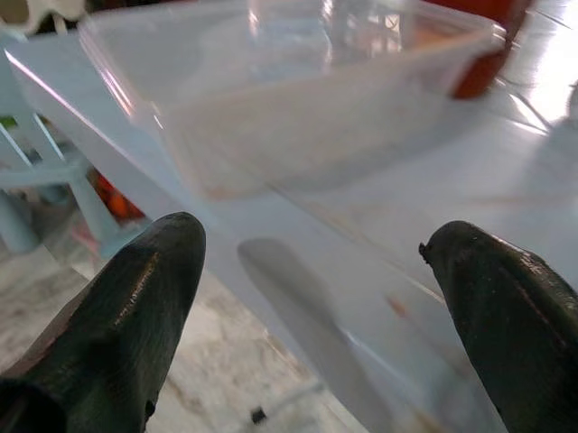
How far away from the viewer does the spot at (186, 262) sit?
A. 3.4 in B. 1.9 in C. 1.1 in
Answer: A.
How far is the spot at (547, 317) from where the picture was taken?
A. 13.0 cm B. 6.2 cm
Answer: B.
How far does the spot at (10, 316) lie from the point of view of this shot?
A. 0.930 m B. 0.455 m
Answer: A.
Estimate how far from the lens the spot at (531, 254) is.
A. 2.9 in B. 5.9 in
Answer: A.
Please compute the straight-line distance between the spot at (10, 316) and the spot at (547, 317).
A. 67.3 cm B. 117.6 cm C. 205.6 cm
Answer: B.
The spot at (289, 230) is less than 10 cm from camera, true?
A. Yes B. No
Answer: B.
